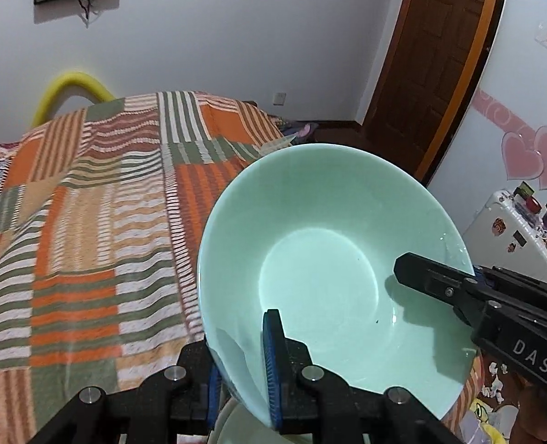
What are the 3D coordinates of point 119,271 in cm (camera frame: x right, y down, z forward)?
(-17.8, 5.5, 28.9)

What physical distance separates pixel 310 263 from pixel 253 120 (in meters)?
0.664

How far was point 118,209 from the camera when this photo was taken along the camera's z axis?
1.140 feet

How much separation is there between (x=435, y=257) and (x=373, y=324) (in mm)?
54

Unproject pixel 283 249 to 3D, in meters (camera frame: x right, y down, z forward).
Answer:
(0.005, 0.015, 0.152)

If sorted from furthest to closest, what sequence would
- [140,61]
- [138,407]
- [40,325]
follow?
[140,61] → [40,325] → [138,407]

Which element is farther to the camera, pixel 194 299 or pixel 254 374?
pixel 194 299

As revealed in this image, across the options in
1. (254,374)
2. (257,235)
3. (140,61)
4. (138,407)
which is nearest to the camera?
(138,407)

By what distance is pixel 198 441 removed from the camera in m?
0.185

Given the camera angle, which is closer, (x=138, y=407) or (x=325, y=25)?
(x=138, y=407)

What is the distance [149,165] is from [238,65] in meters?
1.286

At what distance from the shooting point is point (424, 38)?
1.483 meters

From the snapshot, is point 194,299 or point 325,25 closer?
point 194,299

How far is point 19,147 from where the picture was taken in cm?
50.4

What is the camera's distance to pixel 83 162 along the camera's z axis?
0.435 metres

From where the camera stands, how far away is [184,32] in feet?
3.780

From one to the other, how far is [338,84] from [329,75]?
13.4 cm

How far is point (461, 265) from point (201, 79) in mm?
1594

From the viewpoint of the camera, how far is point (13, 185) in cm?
40.8

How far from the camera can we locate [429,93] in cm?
161.8

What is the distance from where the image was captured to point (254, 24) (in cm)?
130.5

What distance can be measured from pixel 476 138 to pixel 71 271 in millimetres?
1443

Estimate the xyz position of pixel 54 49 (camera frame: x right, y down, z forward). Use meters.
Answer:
(-0.963, -0.841, 0.818)
